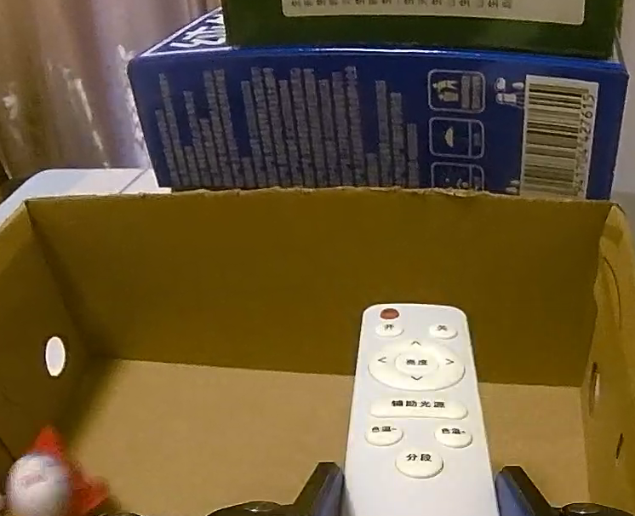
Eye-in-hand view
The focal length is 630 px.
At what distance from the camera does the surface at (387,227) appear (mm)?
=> roughly 313 mm
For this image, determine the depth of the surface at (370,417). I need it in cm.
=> roughly 15.0 cm
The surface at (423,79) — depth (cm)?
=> roughly 31.1 cm
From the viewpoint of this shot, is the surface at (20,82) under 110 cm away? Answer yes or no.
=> no
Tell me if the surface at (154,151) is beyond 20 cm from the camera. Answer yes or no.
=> yes
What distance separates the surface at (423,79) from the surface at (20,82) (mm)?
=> roughly 1663 mm
